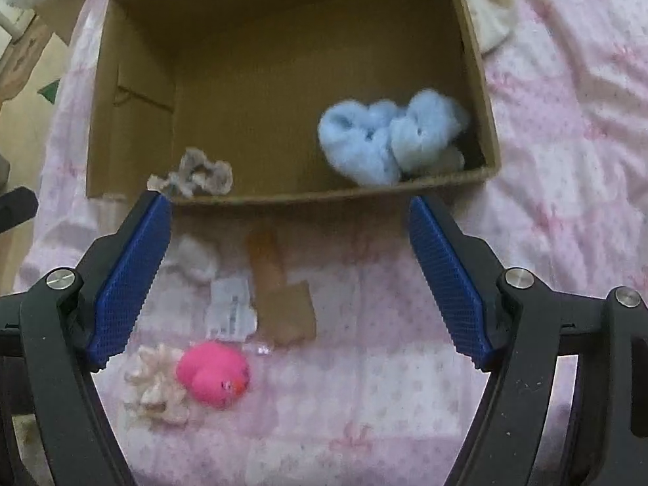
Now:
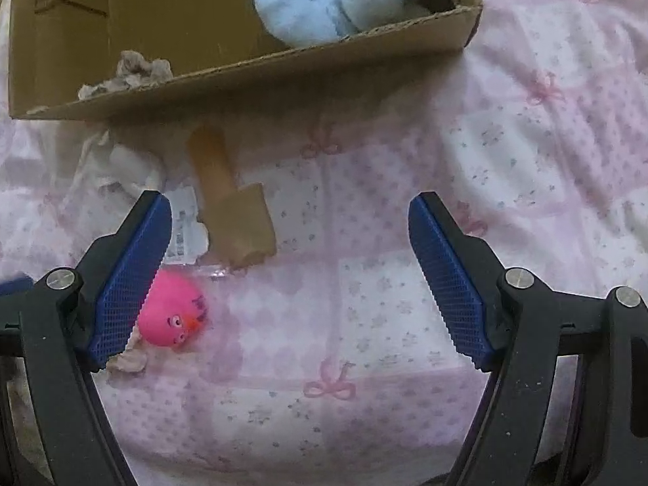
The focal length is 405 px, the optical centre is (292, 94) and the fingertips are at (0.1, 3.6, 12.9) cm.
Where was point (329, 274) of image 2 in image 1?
[358, 357]
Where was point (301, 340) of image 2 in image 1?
[329, 407]
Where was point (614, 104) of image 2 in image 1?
[603, 232]
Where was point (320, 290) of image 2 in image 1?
[349, 369]
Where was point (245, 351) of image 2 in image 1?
[280, 413]
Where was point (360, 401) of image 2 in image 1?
[374, 455]
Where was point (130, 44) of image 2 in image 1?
[194, 142]
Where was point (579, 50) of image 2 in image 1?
[580, 186]
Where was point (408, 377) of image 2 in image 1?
[415, 439]
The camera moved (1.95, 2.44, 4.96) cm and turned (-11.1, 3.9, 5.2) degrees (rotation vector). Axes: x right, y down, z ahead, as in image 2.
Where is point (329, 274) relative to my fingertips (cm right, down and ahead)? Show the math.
In image 1: (358, 357)
Lens distortion: too large to triangulate
Estimated depth: about 18.9 cm
Right of the camera: about 1.8 cm
Down from the camera: about 9.0 cm
Offset = (right, down, depth) - fingertips = (1.8, 9.0, 18.9) - (0.1, 3.6, 12.9) = (1.7, 5.4, 6.0) cm
Between the fingers? no
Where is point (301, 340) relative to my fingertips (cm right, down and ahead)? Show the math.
In image 1: (329, 407)
Lens distortion: too large to triangulate
Estimated depth: about 17.1 cm
Right of the camera: about 0.4 cm
Down from the camera: about 12.0 cm
Offset = (right, down, depth) - fingertips = (0.4, 12.0, 17.1) - (0.1, 3.6, 12.9) = (0.3, 8.4, 4.2) cm
Between the fingers? no
